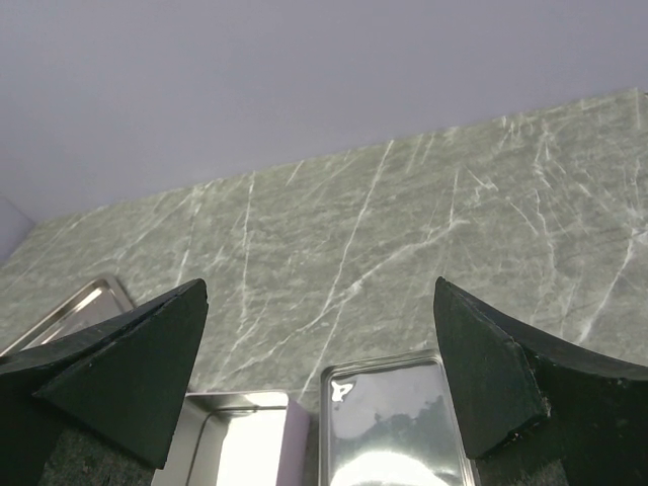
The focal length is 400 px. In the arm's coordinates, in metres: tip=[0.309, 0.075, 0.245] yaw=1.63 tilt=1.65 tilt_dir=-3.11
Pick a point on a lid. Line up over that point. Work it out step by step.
Lid: at (390, 426)
Going straight down, the gripper lands at: (432, 466)
Error right in the picture ~ -0.030 m
Error up in the picture ~ 0.034 m
Picture right, in the arm's axes = (cos(yaw), sin(yaw)) = (cos(1.63), sin(1.63)) = (-0.059, 0.998)
Picture up, in the arm's axes = (-sin(yaw), cos(yaw)) = (-0.998, -0.059)
Move = error right * picture right + error up * picture up = -0.030 * (-0.059, 0.998) + 0.034 * (-0.998, -0.059) = (-0.032, -0.032) m
Target = tip + move = (0.309, 0.075) + (-0.032, -0.032) = (0.277, 0.043) m
Length of the move = sqrt((-0.032)**2 + (-0.032)**2) = 0.045 m
Lined up before moving (within 0.02 m)? 0.045 >= 0.02, so no
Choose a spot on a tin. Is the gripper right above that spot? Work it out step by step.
Tin: at (238, 436)
Going straight down, the gripper lands at: (432, 466)
Error right in the picture ~ -0.177 m
Error up in the picture ~ 0.039 m
Picture right, in the arm's axes = (cos(yaw), sin(yaw)) = (cos(1.63), sin(1.63)) = (-0.059, 0.998)
Picture up, in the arm's axes = (-sin(yaw), cos(yaw)) = (-0.998, -0.059)
Move = error right * picture right + error up * picture up = -0.177 * (-0.059, 0.998) + 0.039 * (-0.998, -0.059) = (-0.028, -0.179) m
Target = tip + move = (0.309, 0.075) + (-0.028, -0.179) = (0.281, -0.104) m
Length of the move = sqrt((-0.028)**2 + (-0.179)**2) = 0.181 m
Lined up (within 0.02 m)? 0.181 >= 0.02, so no
